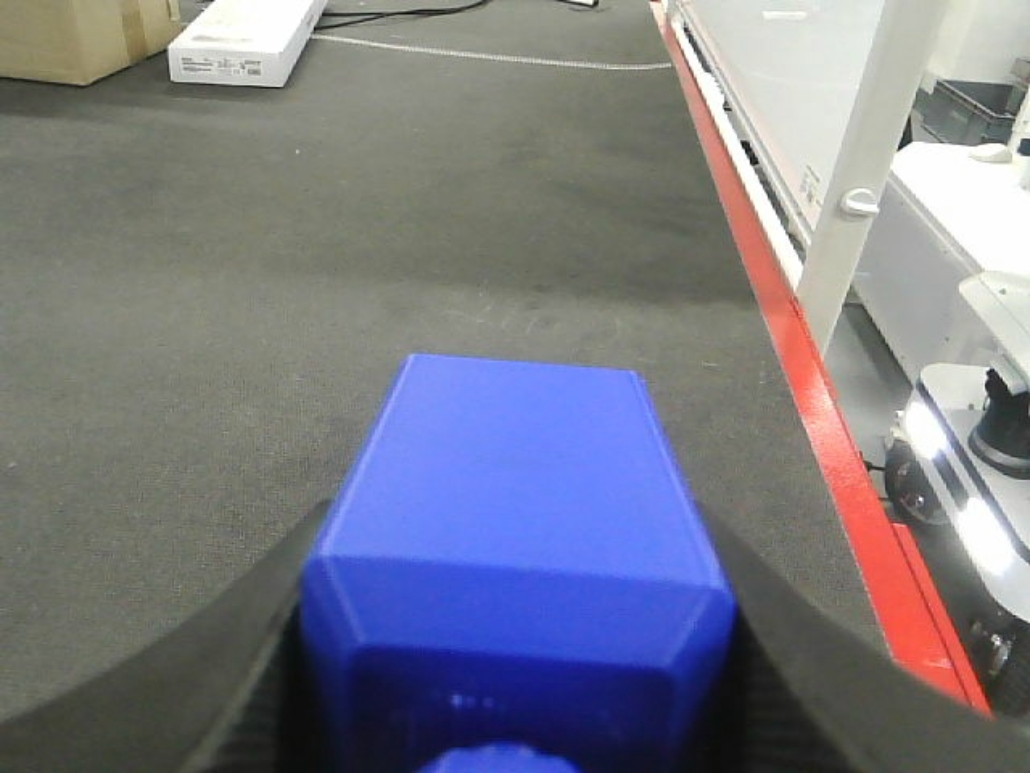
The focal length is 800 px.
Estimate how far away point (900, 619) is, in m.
0.40
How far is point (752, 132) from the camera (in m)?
0.93
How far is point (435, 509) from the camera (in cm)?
9.4
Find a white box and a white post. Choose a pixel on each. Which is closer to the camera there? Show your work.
White box: pixel (245, 41), depth ≈ 103.4 cm
White post: pixel (906, 33), depth ≈ 53.9 cm
Depths: 53.9 < 103.4
Closer: white post
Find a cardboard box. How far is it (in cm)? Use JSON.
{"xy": [61, 41], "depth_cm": 95.0}
